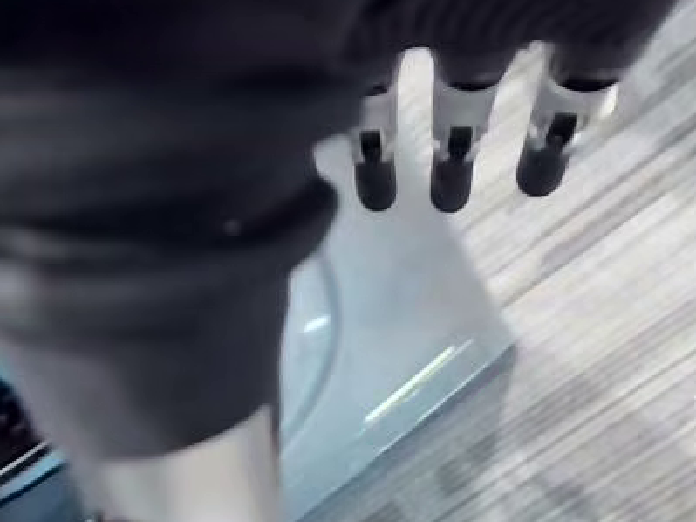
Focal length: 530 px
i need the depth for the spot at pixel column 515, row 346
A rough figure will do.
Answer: I'd say 52 cm.
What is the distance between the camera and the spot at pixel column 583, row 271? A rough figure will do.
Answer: 51 cm, roughly.
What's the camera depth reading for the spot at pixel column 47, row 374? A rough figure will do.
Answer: About 7 cm.
